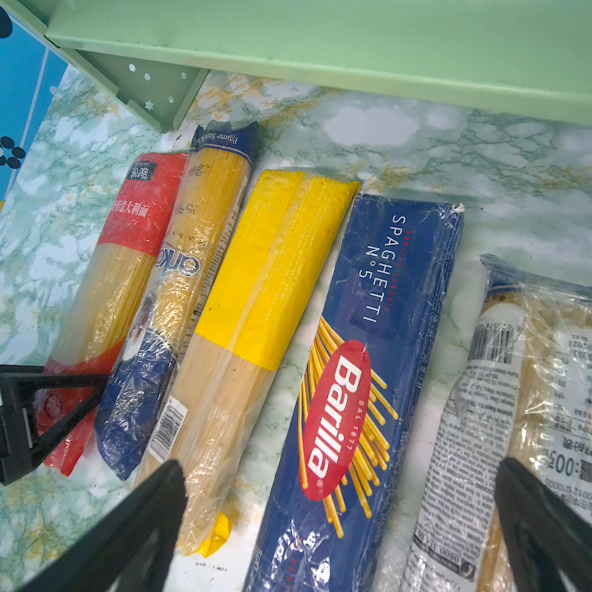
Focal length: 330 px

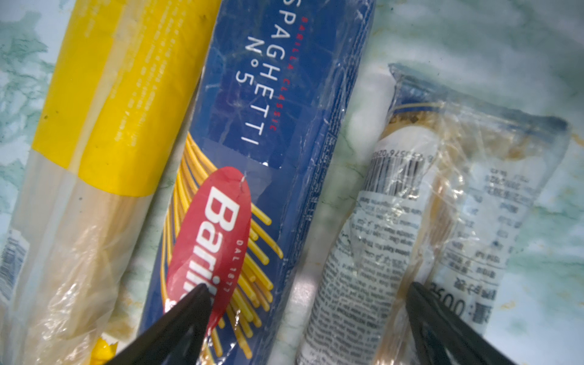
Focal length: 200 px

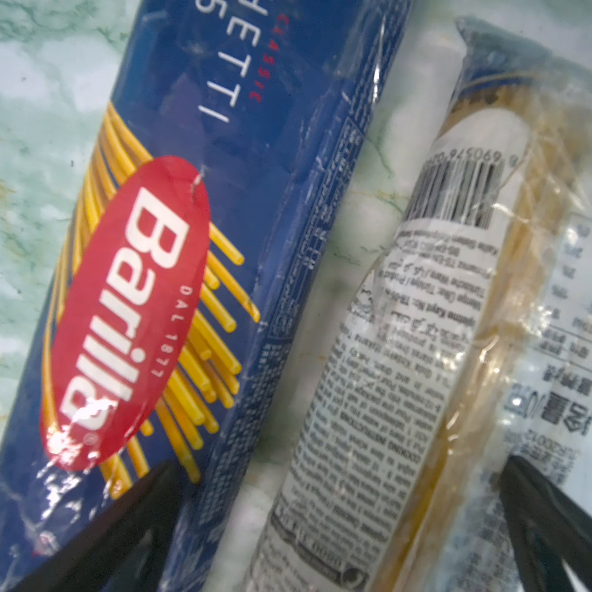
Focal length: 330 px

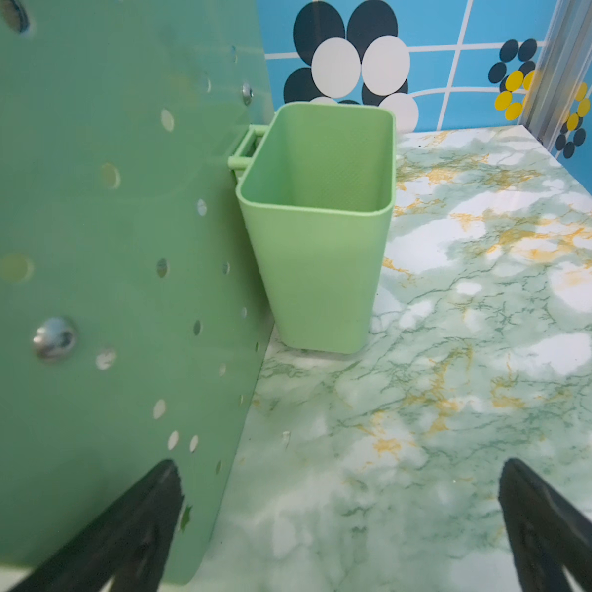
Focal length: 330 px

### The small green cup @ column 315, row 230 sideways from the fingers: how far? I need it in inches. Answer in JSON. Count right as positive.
{"right_in": -0.2}

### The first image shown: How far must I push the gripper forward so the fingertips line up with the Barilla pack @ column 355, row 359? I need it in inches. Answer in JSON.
{"result_in": 3.7}

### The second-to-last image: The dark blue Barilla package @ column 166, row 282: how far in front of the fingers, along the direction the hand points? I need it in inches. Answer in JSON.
{"result_in": 0.7}

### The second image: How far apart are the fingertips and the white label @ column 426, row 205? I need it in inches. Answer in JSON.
{"result_in": 2.7}

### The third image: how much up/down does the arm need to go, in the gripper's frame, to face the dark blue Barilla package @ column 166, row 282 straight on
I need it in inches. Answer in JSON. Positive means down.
{"down_in": -2.0}

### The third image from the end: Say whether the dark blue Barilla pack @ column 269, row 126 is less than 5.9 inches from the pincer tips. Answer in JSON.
{"result": true}

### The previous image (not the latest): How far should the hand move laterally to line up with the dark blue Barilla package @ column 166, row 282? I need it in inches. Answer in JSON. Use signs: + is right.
{"right_in": -1.7}

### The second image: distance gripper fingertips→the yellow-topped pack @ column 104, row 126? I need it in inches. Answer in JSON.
{"result_in": 5.2}

